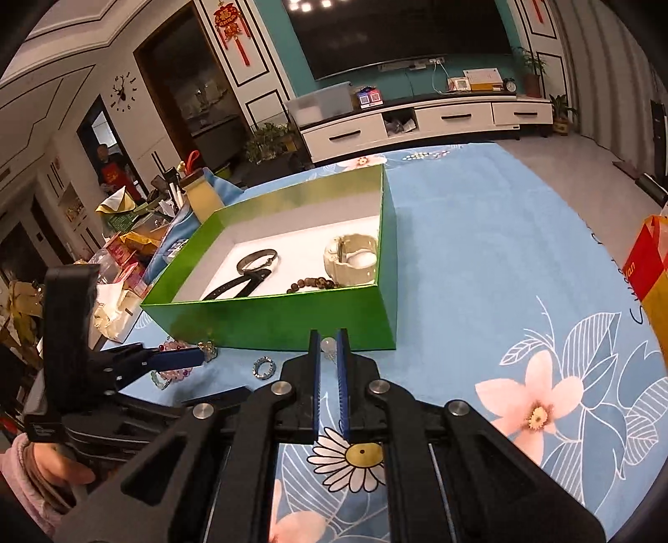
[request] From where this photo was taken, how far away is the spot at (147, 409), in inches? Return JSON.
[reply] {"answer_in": 3.8}
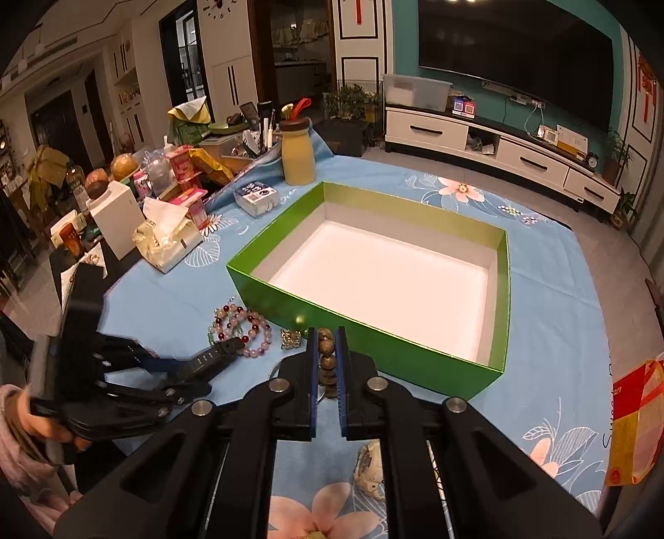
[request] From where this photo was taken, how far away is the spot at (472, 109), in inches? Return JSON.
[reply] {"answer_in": 51.3}
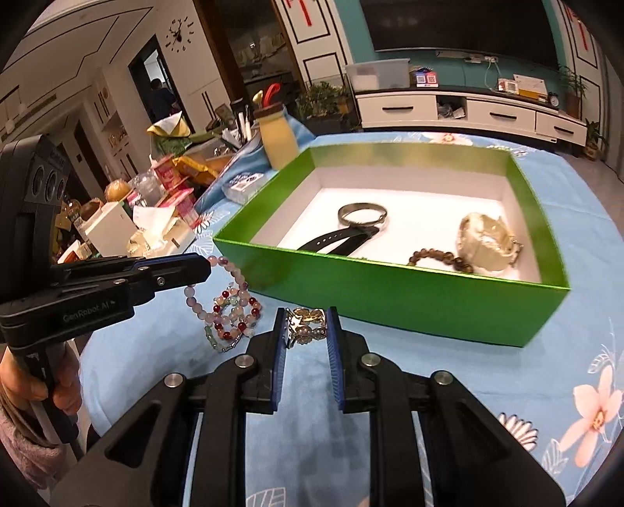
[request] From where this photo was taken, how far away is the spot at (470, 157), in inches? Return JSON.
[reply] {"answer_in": 8.7}
